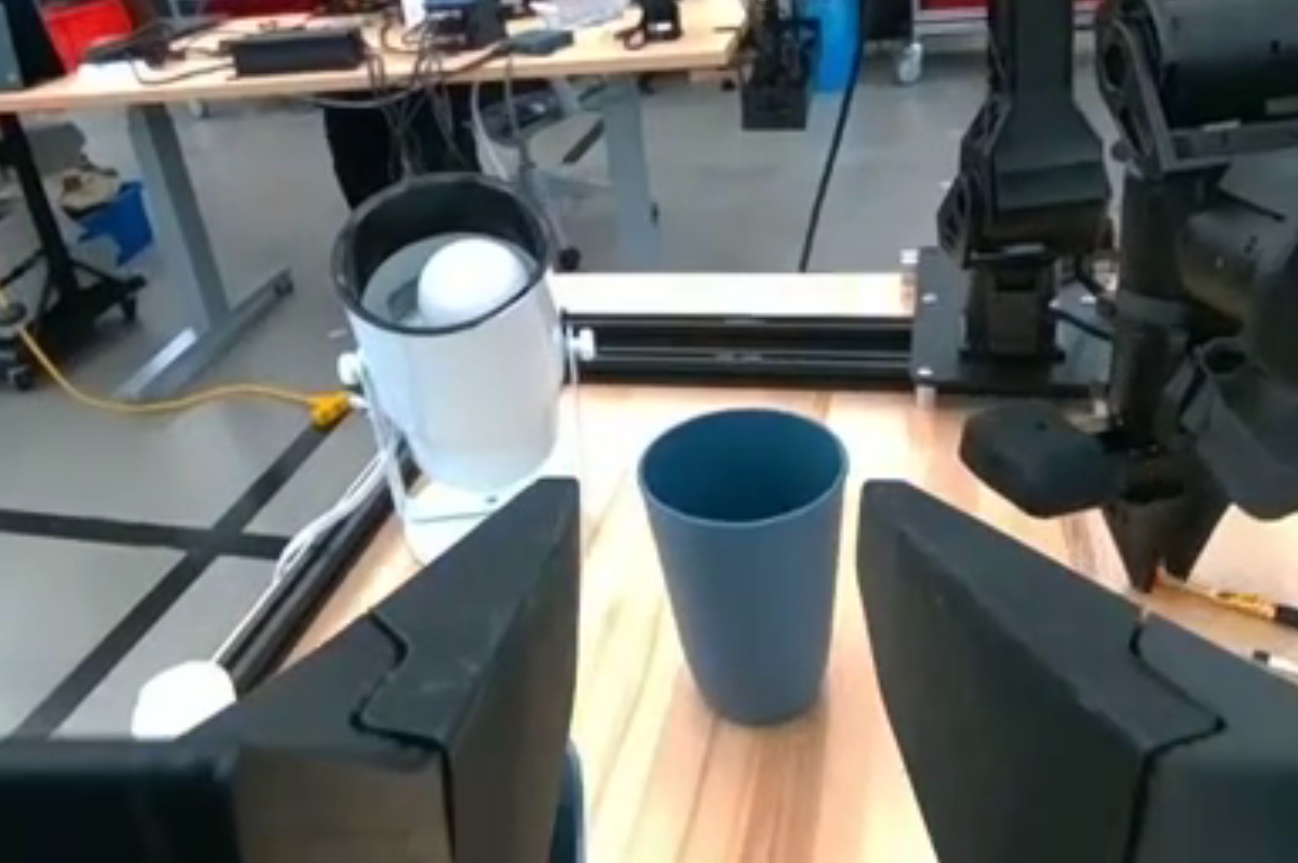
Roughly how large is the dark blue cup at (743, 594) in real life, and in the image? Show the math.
True span ≈ 13.5 cm
Opposite edges: (743, 409), (743, 723)
Span in pixels = 723 − 409 = 314 px
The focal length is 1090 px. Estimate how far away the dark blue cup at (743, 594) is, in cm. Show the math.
Depth = focal length × true span / span in pixels = 1090 × 13.5 / 314 = 46.9 cm
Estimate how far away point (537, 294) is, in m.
0.524
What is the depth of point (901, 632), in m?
0.092
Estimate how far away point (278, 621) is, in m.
0.554
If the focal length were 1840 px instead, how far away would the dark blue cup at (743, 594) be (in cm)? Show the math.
Depth = focal length × true span / span in pixels = 1840 × 13.5 / 314 = 79.1 cm
